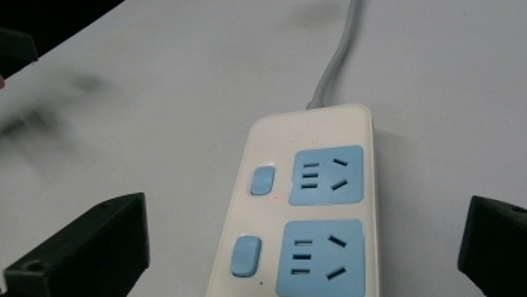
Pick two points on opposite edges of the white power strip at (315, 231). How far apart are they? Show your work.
Physical size ~ 7.0 cm
Edge pixels: (223, 231), (378, 231)
Apparent size = 378 - 223 = 155 px
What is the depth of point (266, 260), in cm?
13.7
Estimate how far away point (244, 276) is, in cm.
13.6
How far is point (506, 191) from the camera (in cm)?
15.0
